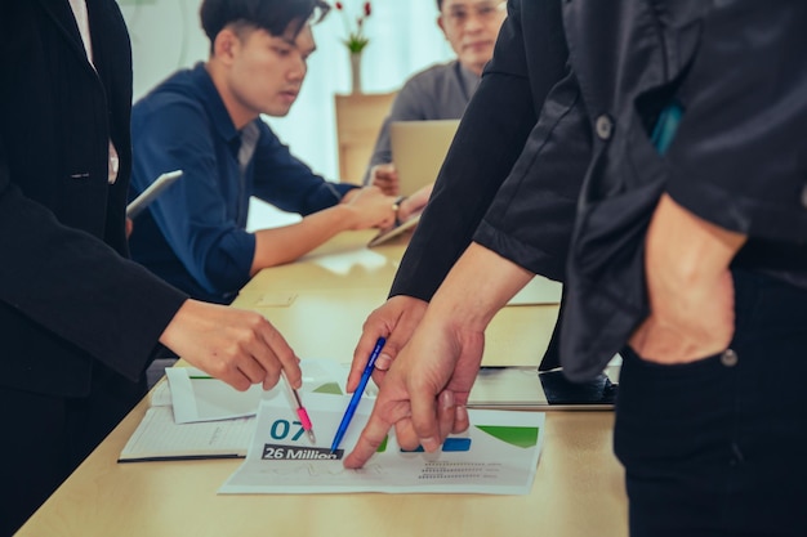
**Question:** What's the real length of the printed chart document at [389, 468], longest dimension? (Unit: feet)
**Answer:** 1.0 ft

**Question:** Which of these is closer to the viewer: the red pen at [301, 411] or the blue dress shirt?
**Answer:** the red pen

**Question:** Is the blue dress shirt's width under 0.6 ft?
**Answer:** no

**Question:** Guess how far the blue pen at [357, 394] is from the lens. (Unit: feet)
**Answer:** 5.1 ft

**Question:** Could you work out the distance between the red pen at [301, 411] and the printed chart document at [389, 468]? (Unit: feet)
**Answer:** 0.4 ft

